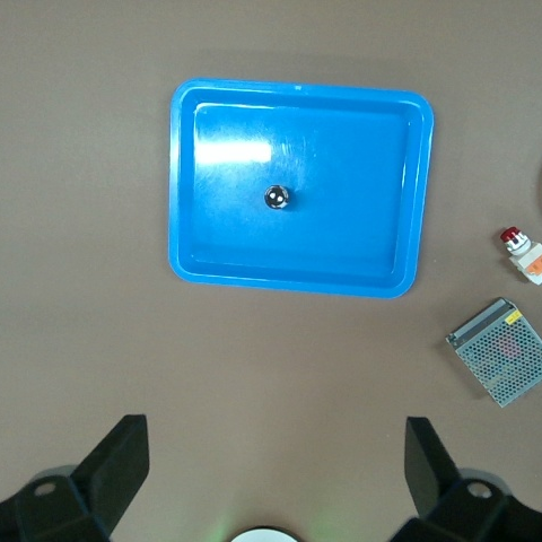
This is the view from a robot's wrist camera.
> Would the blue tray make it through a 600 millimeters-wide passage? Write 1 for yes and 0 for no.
1
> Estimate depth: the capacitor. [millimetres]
About 549 millimeters.
